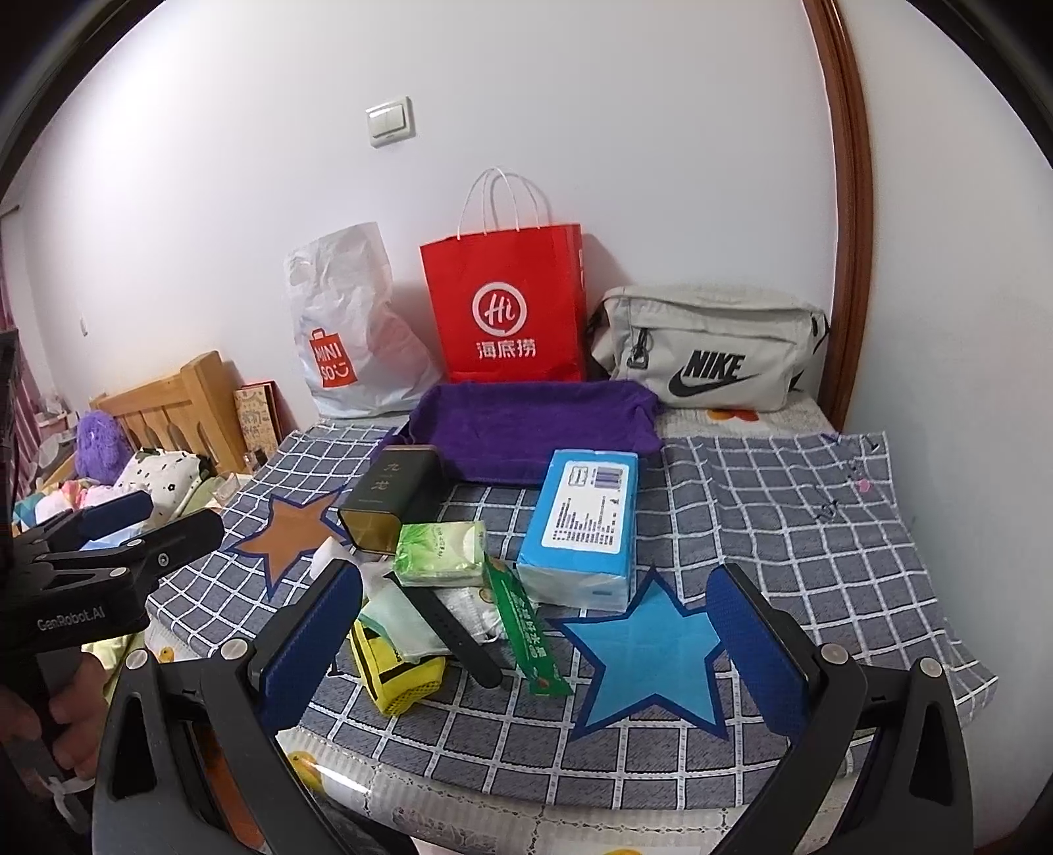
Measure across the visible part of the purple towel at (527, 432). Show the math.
Actual size ≈ 35.4 cm
Opposite edges: (393, 435), (655, 431)
Apparent size = √((655 - 393)² + (435 - 431)²) = 262 px
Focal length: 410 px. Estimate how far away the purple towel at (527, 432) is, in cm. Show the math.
Depth = focal length × actual size / apparent size = 410 × 35.4 / 262 = 55.4 cm
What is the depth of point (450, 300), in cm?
59.5
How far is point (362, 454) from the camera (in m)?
0.579
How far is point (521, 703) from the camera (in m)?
0.262
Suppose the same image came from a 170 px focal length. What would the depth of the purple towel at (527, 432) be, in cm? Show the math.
Depth = focal length × actual size / apparent size = 170 × 35.4 / 262 = 23.0 cm
